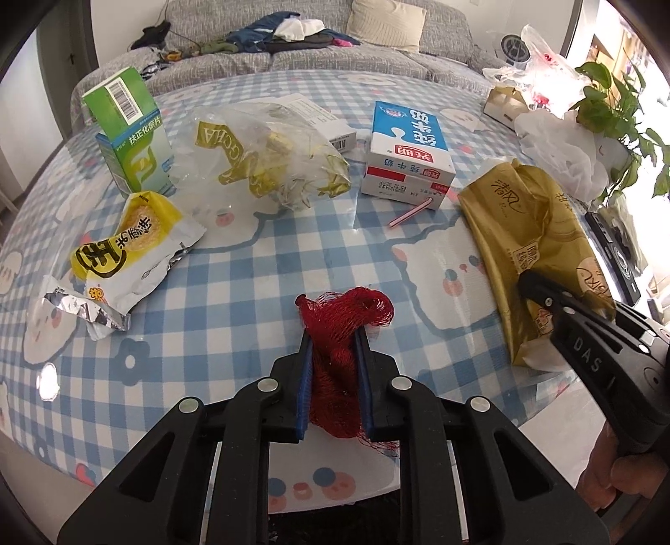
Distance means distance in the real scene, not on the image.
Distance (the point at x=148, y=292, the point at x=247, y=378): 0.082 m.
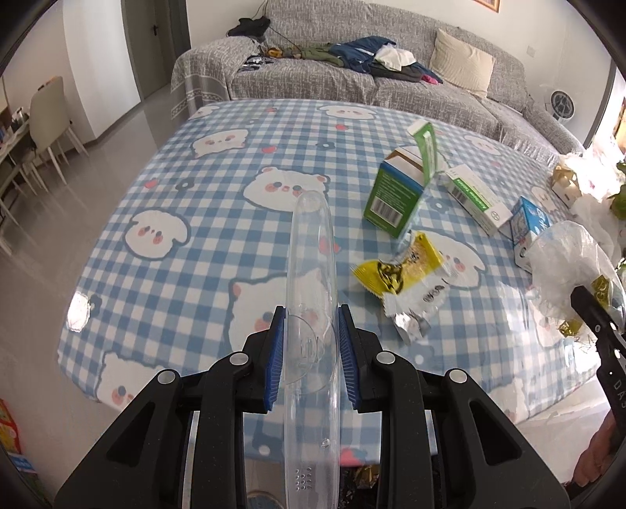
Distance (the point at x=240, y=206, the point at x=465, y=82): 1.576 m.
